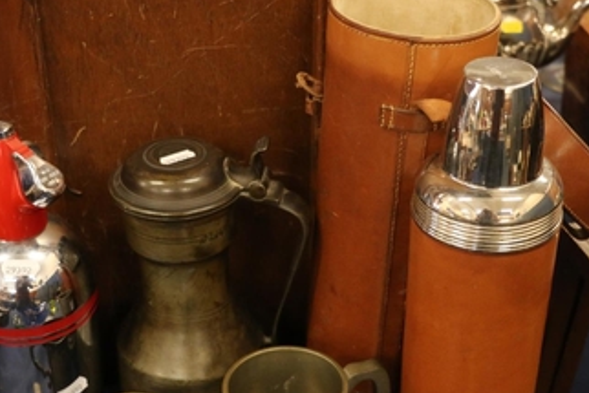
Operator: If I'm looking through this camera, how far away is the brown leather case located at (381, 147), in cm?
Robot: That's 107.0 cm.
Operator: Estimate the real-world distance between the brown leather case located at (381, 147) and the thermos cap located at (492, 165). Measure in cm.
Robot: Roughly 10.1 cm in a straight line.
Operator: For this image, determine the depth of the leather-cased thermos flask. Measure in cm.
Robot: Roughly 103.8 cm from the viewpoint.
